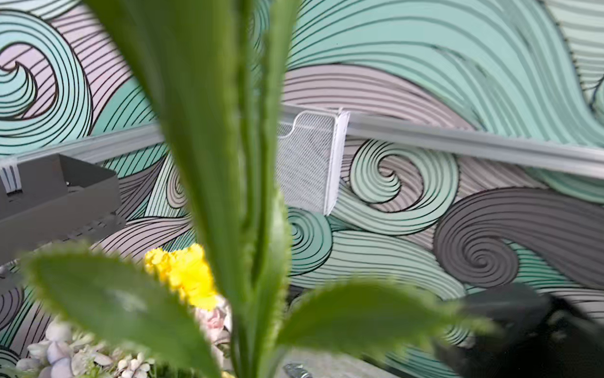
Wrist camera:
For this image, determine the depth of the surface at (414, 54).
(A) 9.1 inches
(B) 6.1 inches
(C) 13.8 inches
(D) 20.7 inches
D
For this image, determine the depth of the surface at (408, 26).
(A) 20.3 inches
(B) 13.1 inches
A
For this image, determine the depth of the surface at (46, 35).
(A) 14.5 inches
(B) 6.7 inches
A
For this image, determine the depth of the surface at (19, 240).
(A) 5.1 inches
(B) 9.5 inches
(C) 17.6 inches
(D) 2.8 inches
B
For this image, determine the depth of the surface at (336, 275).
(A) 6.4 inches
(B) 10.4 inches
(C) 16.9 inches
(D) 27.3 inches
D
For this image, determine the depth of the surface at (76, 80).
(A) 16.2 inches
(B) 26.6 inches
A
